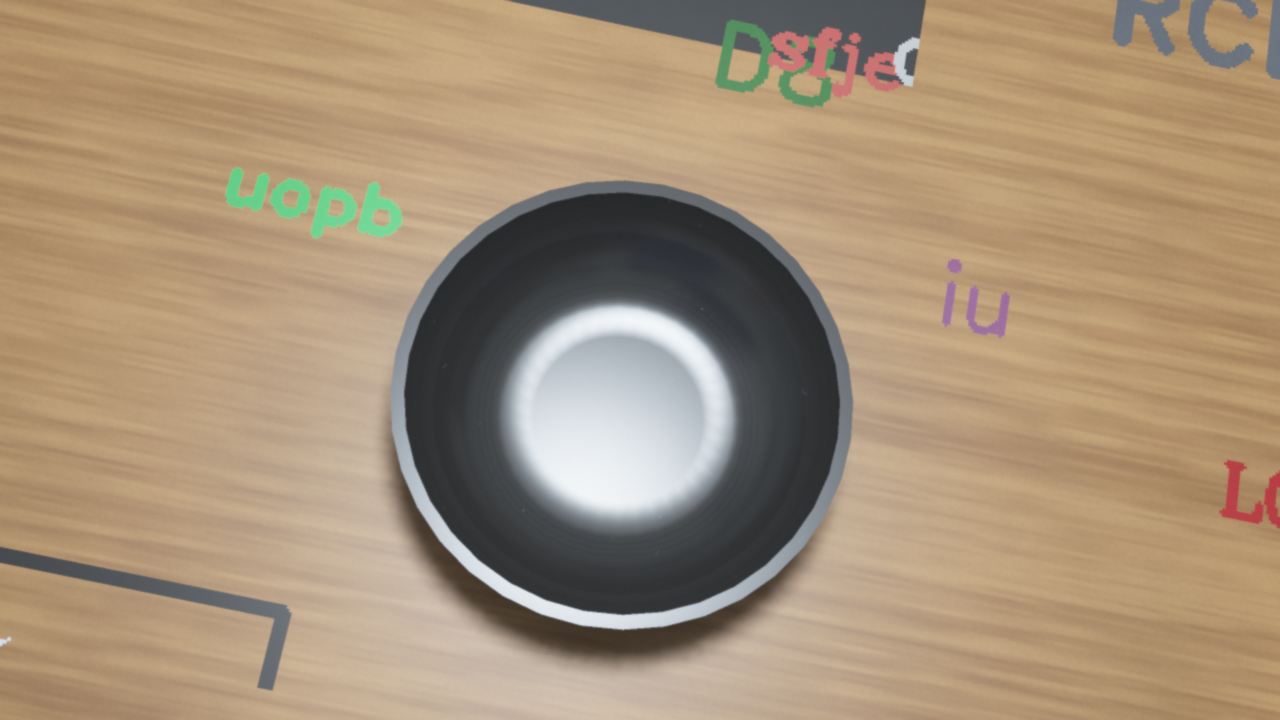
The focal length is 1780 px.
What's the z-distance of the bowl located at column 621, row 404 from the camera, in metres?
The camera is separated from the bowl located at column 621, row 404 by 0.419 metres.
What's the range from the camera to the spot at column 527, row 475, in metres?
The camera is separated from the spot at column 527, row 475 by 0.413 metres.
What depth does the camera see the spot at column 288, row 323 at, in metres?
The depth of the spot at column 288, row 323 is 0.422 metres.
Straight-line distance, the spot at column 607, row 393 to the bowl located at column 621, row 404, in metres?
The distance from the spot at column 607, row 393 to the bowl located at column 621, row 404 is 0.004 metres.
How far from the spot at column 544, row 110 is the spot at column 1111, row 158, in metres?
The Euclidean distance from the spot at column 1111, row 158 to the spot at column 544, row 110 measures 0.144 metres.
Does the gap between the lens and the spot at column 544, row 110 exceed 0.3 metres? Return a boolean.
True
what's the real distance the spot at column 662, row 676 to the spot at column 527, row 475
Report lengths in metres.
In the real scene, the spot at column 662, row 676 and the spot at column 527, row 475 are separated by 0.055 metres, point to point.
